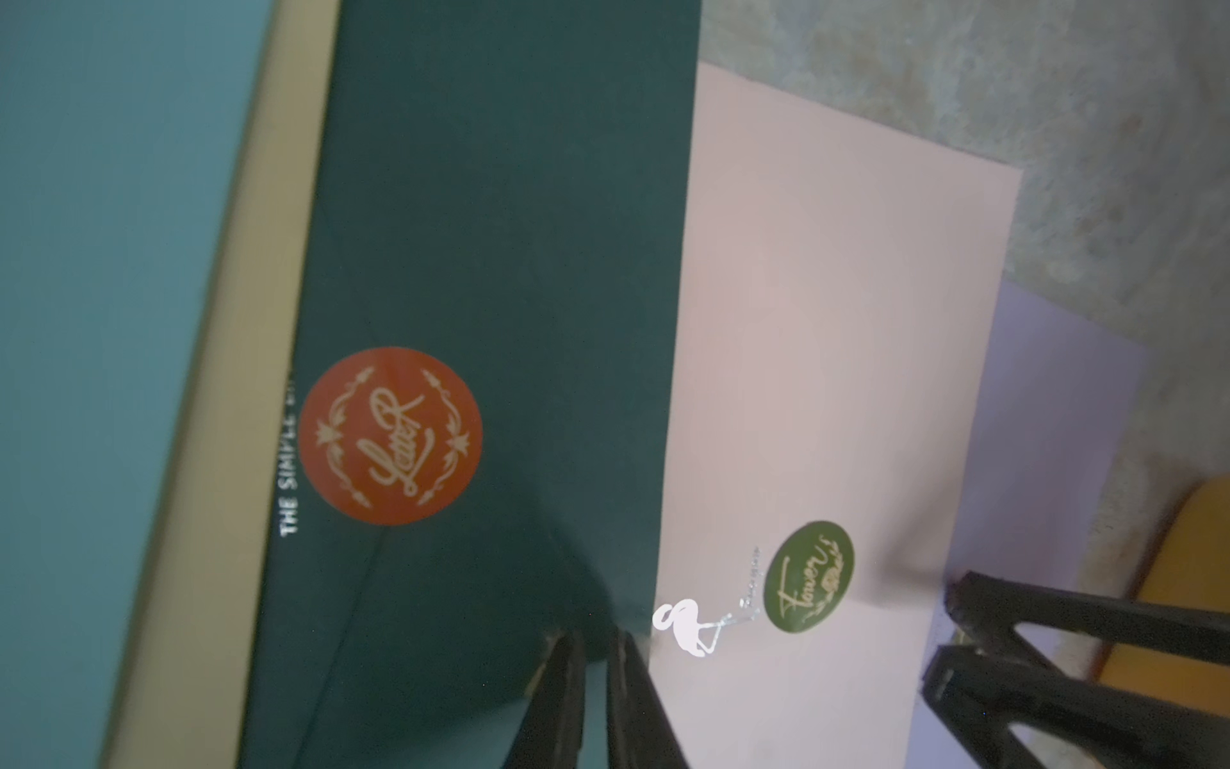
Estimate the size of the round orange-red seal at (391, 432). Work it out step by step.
Actual span ≈ 2.9 cm
Edge pixels: (362, 520), (418, 352)
Span in pixels = √((418 - 362)² + (520 - 352)²) = 177 px
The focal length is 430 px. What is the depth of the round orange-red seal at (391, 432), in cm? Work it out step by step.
Depth = focal length × actual span / span in pixels = 430 × 2.9 / 177 = 7.0 cm
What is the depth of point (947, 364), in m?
0.12
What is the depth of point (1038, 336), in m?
0.13
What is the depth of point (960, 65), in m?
0.11
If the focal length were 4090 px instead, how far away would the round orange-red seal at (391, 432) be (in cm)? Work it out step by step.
Depth = focal length × actual span / span in pixels = 4090 × 2.9 / 177 = 67.0 cm
